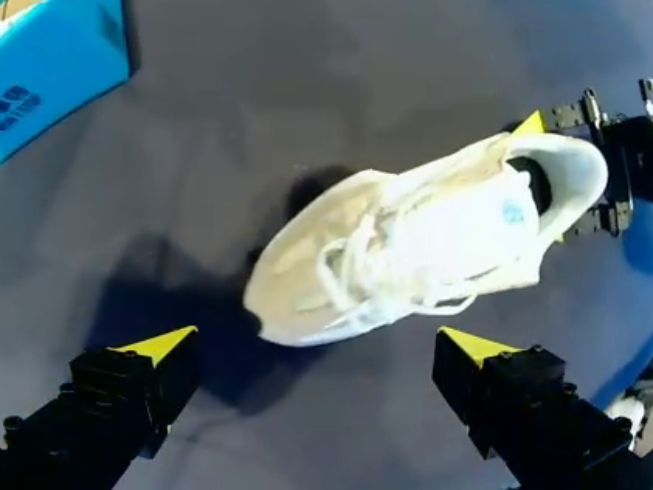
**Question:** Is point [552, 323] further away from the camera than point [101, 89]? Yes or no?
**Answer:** Yes

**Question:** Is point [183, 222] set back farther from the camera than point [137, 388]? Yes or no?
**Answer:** Yes

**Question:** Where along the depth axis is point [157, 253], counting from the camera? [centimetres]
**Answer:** Around 26.2 cm

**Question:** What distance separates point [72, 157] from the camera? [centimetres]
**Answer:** Around 24.6 cm

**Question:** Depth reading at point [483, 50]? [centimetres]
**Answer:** Around 27.1 cm

